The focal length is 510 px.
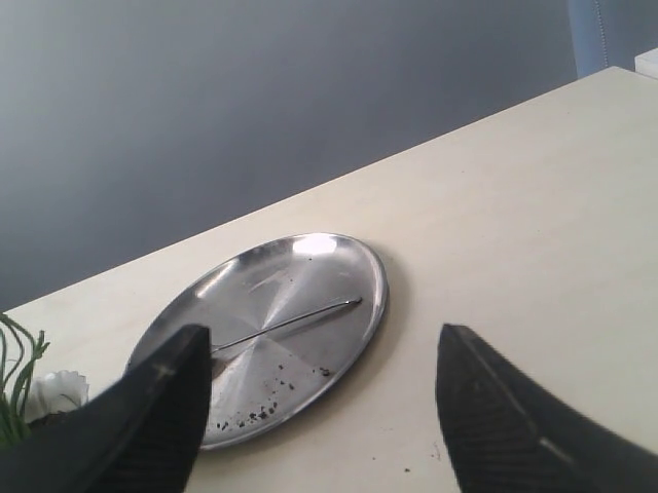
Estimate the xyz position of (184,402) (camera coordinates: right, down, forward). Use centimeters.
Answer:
(-2.8, 3.4, 9.9)

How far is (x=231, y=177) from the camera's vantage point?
97.1 centimetres

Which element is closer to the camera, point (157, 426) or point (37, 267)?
point (157, 426)

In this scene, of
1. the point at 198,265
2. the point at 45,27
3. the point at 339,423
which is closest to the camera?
the point at 339,423

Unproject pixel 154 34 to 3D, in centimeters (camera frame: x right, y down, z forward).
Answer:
(-28.3, -31.3, 83.6)

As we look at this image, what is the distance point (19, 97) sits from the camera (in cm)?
84.9

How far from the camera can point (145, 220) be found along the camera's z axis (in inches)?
38.84

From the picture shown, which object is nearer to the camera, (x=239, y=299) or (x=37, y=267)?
(x=239, y=299)

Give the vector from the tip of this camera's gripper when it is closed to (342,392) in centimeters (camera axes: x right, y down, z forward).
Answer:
(1.2, 9.0, 25.0)

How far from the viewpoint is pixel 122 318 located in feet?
1.95

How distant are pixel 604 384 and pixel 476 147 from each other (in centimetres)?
35.3

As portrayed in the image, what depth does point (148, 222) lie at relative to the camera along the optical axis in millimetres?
990

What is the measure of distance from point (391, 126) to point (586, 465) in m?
0.94

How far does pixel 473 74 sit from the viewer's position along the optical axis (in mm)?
944

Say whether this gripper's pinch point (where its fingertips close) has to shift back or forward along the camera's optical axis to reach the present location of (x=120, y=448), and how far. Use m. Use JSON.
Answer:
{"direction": "back", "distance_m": 0.051}

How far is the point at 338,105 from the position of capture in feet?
3.06

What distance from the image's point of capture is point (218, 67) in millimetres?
872

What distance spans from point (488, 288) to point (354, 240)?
5.66 inches

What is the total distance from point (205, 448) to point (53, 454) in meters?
0.33

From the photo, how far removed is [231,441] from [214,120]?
0.67 metres

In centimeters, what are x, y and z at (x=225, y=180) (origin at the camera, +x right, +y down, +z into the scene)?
(-19.6, -8.7, 97.3)

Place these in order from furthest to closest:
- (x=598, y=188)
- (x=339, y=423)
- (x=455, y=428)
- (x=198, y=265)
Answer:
(x=198, y=265) → (x=598, y=188) → (x=339, y=423) → (x=455, y=428)

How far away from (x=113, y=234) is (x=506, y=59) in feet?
2.67

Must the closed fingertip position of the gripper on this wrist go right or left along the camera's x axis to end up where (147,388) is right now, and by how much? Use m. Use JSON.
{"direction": "left", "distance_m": 0.030}

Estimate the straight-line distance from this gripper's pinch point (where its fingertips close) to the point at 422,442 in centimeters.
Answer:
22.8

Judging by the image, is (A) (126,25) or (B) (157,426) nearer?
(B) (157,426)

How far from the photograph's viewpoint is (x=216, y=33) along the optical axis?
0.85 metres
